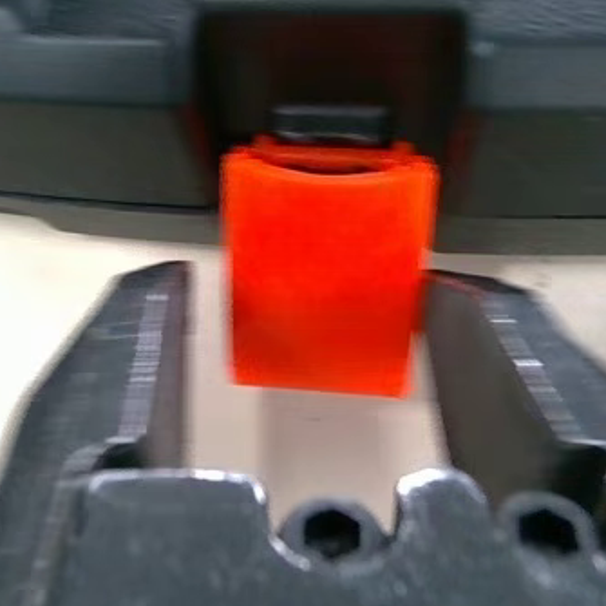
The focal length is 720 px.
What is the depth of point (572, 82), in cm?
8.4
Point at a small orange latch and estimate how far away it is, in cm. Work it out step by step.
Location: (326, 263)
Edges: (224, 258), (423, 272)
Size in the image = sqrt((423 - 224)**2 + (272 - 258)**2) = 199 px
Real size ~ 2.9 cm
Depth = focal length * real size / size in the image = 720 * 2.9 / 199 = 10.5 cm
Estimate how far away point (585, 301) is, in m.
0.12
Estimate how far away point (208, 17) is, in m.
0.09
